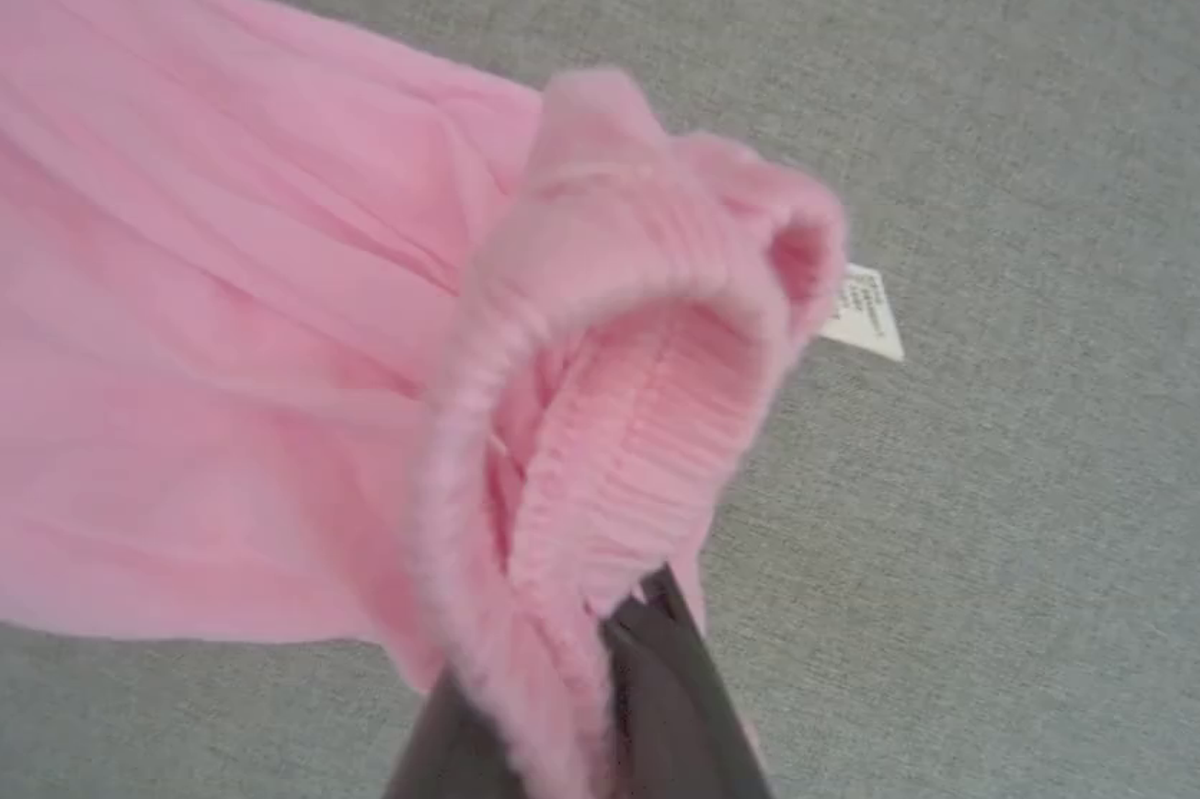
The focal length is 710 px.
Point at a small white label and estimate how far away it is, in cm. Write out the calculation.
Pixel: (864, 314)
Edge pixels: (861, 349), (884, 279)
Size in pixels = sqrt((884 - 861)**2 + (349 - 279)**2) = 74 px
Actual size ~ 1.7 cm
Distance = focal length * actual size / size in pixels = 710 * 1.7 / 74 = 16.3 cm
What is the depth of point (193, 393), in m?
0.160
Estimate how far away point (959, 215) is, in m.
0.167
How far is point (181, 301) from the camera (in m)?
0.157
